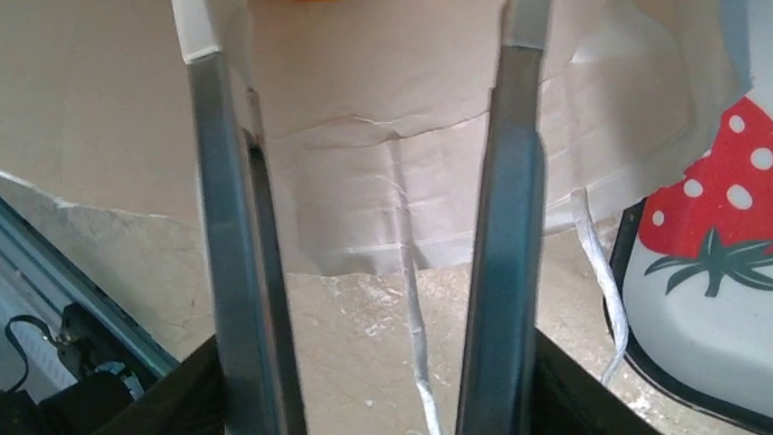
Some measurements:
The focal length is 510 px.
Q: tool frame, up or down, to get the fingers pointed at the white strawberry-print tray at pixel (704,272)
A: down
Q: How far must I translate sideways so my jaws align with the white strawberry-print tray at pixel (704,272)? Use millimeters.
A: right 135mm
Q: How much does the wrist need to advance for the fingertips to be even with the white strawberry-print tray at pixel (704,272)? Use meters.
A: about 0.097m
